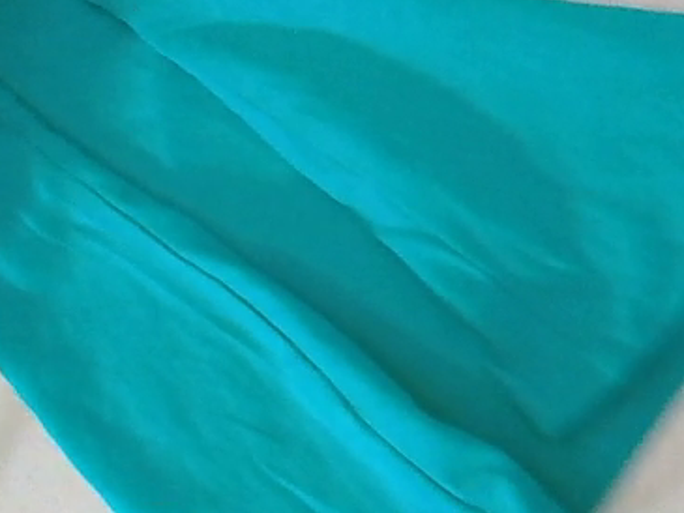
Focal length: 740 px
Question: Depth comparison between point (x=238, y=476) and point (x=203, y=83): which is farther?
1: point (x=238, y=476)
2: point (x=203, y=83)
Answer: 2: point (x=203, y=83)

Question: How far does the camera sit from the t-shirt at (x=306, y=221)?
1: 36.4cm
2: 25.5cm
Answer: 2: 25.5cm

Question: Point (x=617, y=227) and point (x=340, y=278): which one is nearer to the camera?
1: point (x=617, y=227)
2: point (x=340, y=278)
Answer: 1: point (x=617, y=227)

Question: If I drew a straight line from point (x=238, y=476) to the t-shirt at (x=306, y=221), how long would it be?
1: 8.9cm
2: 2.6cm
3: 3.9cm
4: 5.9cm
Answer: 1: 8.9cm

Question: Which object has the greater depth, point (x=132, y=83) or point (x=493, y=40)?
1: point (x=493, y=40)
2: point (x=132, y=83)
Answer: 2: point (x=132, y=83)

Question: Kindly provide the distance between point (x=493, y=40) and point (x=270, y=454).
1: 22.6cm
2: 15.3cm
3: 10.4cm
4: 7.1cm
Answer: 2: 15.3cm

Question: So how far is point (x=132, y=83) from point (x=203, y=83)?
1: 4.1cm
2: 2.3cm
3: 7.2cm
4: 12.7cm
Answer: 1: 4.1cm

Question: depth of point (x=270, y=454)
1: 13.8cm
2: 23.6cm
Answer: 2: 23.6cm

